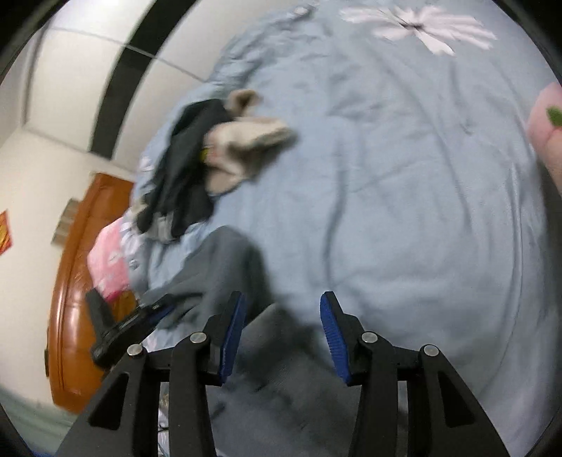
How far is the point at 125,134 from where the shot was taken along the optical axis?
126.9 centimetres

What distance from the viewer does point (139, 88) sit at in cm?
97.8

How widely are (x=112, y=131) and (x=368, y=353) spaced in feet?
6.668

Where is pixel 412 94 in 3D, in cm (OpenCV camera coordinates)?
(11.4, -12.6, 12.7)

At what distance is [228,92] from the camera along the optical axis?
49.2 centimetres

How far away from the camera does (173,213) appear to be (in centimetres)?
40.5

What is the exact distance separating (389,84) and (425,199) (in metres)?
0.110

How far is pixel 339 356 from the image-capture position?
7.7cm

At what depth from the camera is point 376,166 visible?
14.9 centimetres

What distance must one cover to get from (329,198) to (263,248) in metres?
0.091

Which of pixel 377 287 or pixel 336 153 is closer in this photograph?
pixel 377 287

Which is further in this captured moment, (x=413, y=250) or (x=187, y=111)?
(x=187, y=111)

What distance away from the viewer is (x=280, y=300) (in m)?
0.198

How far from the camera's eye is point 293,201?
208 mm

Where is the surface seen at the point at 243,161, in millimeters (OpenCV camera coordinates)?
(-51, -112, 290)

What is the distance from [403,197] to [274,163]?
183 millimetres

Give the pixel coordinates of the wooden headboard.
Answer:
(77, 281)

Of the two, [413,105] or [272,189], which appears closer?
[413,105]
